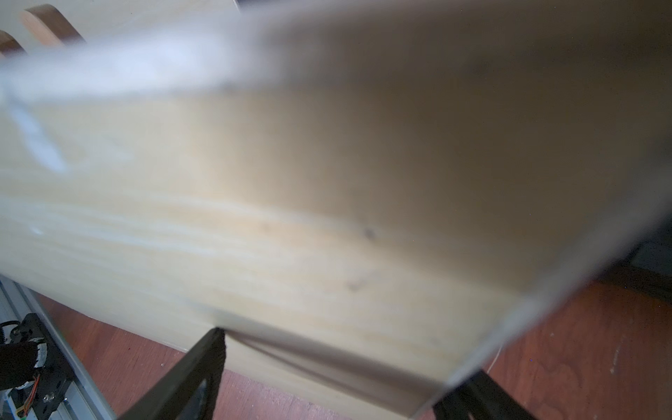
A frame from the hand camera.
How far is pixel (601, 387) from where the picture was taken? 18.2 cm
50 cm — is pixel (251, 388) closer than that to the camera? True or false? true
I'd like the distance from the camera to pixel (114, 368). 36.5 cm
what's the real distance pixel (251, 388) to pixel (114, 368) 25.7 cm
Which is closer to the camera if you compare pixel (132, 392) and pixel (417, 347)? pixel (417, 347)
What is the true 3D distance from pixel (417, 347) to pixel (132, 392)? 46.5 cm
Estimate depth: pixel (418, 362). 6.7 cm
